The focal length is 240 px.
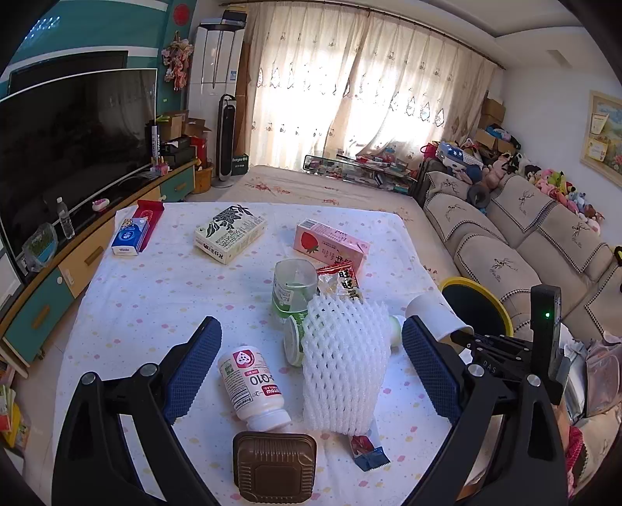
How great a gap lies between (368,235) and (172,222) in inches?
16.08

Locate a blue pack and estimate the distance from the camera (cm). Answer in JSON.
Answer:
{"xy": [130, 236], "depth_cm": 33.6}

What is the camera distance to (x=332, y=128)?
2.61m

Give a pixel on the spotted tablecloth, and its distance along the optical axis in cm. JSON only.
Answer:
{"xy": [156, 296], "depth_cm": 29.0}

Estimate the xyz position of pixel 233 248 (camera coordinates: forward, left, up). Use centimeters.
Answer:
(37.0, 12.0, 1.3)

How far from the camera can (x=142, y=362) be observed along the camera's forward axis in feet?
0.69

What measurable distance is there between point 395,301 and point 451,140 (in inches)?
118.68

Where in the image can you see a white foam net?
(342,370)

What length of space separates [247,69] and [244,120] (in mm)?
694

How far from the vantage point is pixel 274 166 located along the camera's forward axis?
2823mm

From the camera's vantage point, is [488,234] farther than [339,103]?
No

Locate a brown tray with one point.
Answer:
[274,467]

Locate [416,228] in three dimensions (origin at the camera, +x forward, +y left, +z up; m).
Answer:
(1.868, -0.913, 0.233)

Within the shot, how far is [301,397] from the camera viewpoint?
0.23 metres

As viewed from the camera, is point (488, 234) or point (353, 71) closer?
point (488, 234)

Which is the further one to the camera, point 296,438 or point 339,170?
point 339,170

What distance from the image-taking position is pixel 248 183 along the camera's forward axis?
6.786 feet

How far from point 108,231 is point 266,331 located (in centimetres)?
140.4

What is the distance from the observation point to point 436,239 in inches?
69.84

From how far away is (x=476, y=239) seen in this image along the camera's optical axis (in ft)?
4.32

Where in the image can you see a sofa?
(525, 241)

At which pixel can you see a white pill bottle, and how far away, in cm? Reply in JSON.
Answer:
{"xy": [253, 389], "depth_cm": 18.2}

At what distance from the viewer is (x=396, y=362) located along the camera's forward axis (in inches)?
10.81
